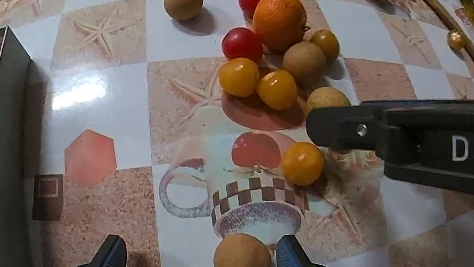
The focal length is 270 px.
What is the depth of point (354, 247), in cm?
13.2
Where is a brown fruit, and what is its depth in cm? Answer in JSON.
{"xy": [182, 0], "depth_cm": 14.4}
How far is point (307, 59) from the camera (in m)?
0.133
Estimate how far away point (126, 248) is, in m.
0.117
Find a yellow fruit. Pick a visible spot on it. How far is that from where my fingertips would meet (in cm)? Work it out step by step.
Where the fingertips would meet: pixel (200, 239), depth ~ 13.1 cm
Yellow fruit: pixel (303, 162), depth ~ 12.4 cm
Forward = object depth - fingertip depth = 12.4 - 13.1 = -0.7 cm
Right of the fingertips ~ 4.9 cm
Down from the fingertips ~ -3.7 cm
Straight-line distance = sqrt(forward**2 + right**2 + down**2) = sqrt((-0.7)**2 + 4.9**2 + (-3.7)**2) = 6.2 cm
